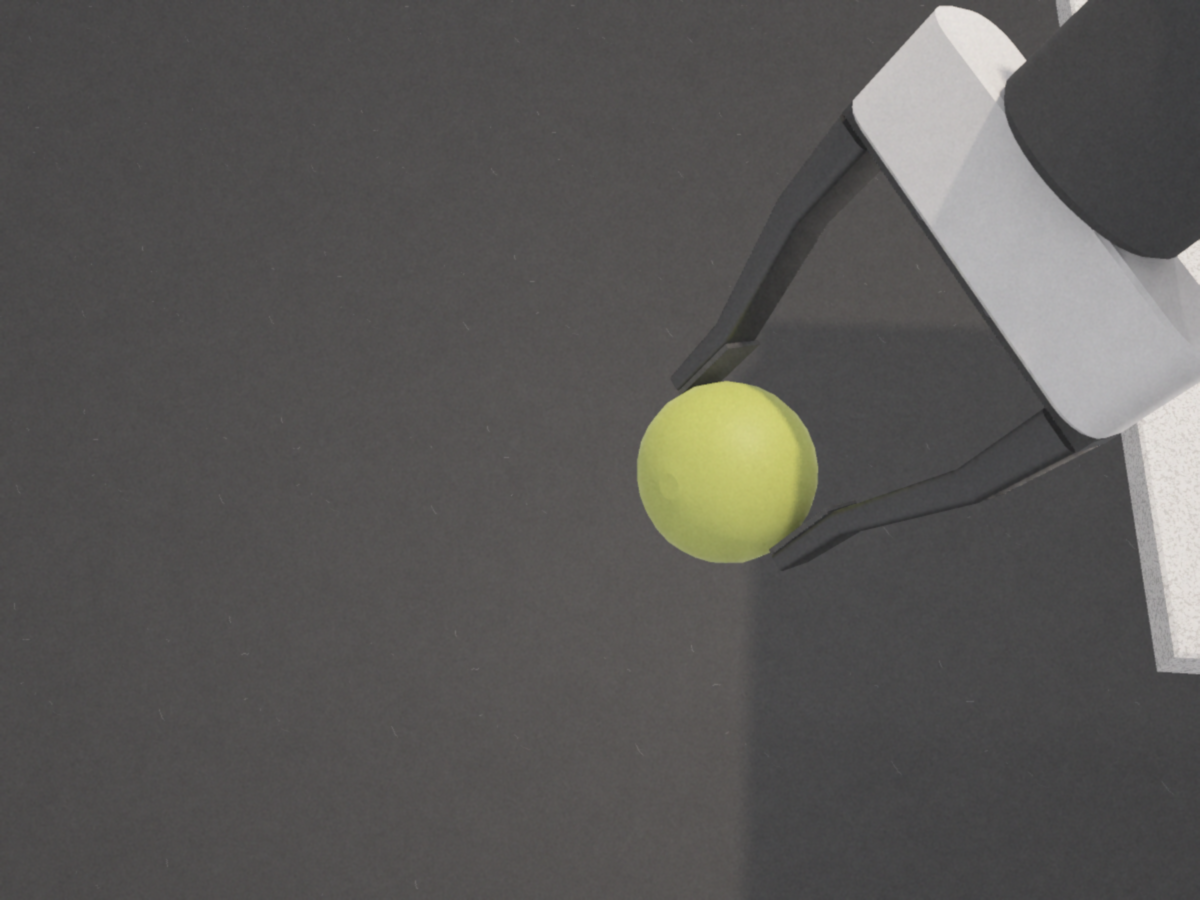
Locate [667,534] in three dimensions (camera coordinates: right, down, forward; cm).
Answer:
(2.3, 2.9, 38.3)

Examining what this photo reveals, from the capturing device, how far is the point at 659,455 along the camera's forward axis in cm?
37.5

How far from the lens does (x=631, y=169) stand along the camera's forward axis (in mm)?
1836

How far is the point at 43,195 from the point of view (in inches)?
75.23

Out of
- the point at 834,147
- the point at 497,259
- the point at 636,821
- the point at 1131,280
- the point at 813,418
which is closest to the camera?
the point at 1131,280

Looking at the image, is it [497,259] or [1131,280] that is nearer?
[1131,280]

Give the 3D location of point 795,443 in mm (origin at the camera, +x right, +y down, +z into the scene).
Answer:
(66, -2, 369)

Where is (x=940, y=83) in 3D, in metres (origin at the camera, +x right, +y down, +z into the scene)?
(0.092, -0.099, 0.296)

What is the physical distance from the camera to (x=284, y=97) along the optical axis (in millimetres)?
1980

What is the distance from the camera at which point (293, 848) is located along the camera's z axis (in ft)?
4.446

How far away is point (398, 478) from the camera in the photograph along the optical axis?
1.591m

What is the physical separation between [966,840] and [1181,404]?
0.853m

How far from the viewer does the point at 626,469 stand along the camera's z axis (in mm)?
1569

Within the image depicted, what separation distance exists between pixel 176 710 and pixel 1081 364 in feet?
4.600

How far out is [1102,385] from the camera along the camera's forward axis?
0.910 ft

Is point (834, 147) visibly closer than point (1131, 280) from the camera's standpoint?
No

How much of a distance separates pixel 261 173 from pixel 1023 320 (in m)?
1.805

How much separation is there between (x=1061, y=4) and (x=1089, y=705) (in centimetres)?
90.1

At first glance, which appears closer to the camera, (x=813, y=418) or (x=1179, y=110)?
(x=1179, y=110)

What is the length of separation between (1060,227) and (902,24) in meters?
1.856

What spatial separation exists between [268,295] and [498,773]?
861 mm

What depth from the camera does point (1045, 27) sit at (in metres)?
1.917

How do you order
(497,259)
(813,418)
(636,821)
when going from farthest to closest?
1. (497,259)
2. (813,418)
3. (636,821)
